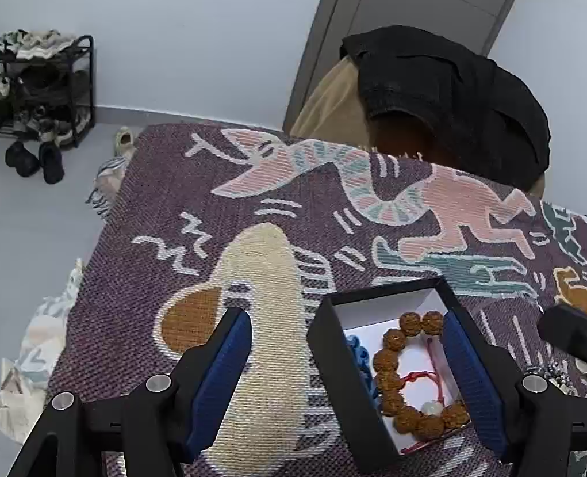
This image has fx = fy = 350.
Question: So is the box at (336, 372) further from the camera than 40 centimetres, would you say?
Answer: No

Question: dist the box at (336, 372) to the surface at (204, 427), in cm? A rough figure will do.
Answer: Approximately 15 centimetres

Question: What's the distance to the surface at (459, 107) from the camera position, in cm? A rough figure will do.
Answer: Approximately 60 centimetres

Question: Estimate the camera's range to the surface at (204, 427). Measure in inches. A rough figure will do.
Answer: Approximately 3 inches

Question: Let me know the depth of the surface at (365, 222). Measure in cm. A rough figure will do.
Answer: Approximately 38 centimetres

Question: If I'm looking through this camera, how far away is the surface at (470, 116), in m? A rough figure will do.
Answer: Approximately 0.60 metres

